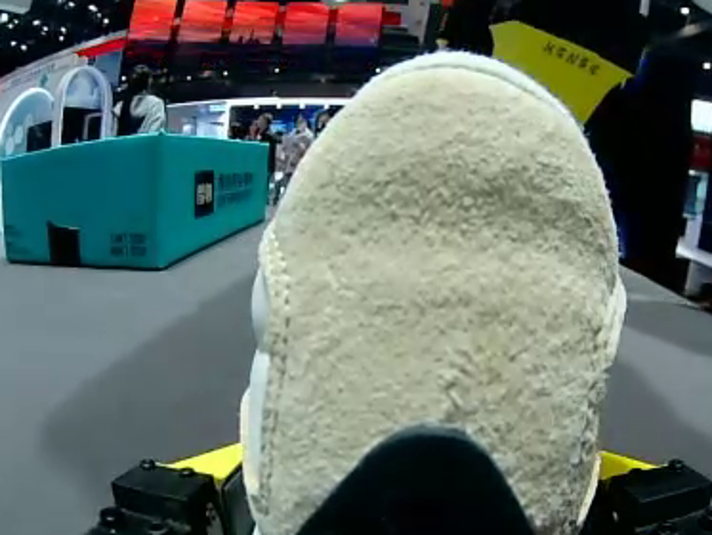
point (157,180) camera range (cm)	37.2
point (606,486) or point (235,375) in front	point (606,486)
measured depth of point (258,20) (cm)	461.8
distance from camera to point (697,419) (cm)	14.8
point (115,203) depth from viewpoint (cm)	37.8
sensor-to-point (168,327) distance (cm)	26.1
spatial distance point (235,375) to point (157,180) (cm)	26.1
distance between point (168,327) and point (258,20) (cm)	565.7
